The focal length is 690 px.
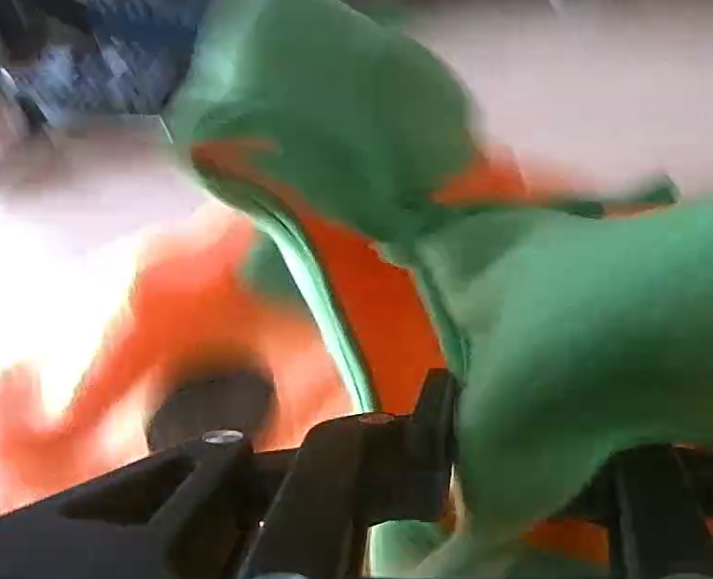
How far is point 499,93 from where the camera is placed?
1.125 feet

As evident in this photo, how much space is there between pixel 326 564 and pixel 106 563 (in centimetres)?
2.2

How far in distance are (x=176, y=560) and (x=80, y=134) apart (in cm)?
49.1

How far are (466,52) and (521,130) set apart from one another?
0.090 metres

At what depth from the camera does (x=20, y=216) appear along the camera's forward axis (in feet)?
1.472

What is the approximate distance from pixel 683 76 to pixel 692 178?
0.075m

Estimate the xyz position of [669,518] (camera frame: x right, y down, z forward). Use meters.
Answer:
(0.032, 0.025, 0.065)

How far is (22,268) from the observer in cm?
40.0

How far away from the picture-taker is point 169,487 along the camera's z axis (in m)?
0.083

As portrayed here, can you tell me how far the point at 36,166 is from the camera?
490mm

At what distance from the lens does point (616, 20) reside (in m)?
0.354

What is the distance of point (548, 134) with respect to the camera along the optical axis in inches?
12.13

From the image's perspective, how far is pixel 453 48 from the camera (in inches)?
15.29

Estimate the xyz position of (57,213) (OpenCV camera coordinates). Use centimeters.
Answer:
(-19.6, -4.5, 42.5)
